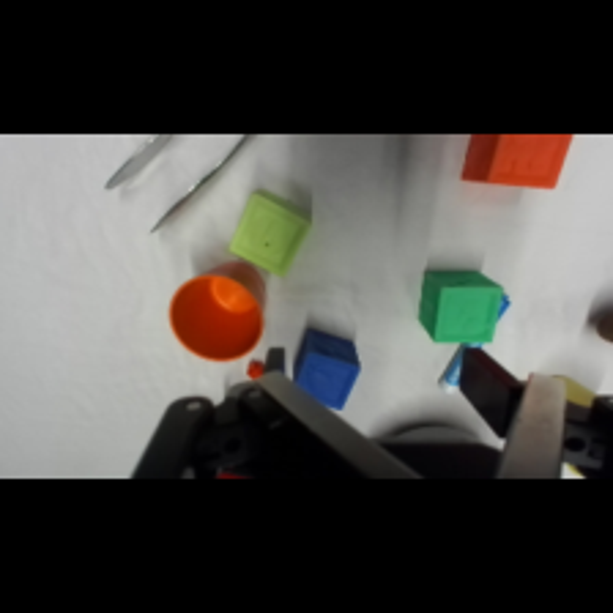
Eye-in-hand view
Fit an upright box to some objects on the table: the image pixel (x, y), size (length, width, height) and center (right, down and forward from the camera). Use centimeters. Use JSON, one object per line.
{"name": "green cube", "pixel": [455, 305], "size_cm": [6.2, 5.8, 5.0], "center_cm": [14.2, -0.4, 32.2]}
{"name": "orange cup", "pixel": [217, 316], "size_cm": [7.9, 7.5, 7.9], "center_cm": [-7.3, 0.0, 31.1]}

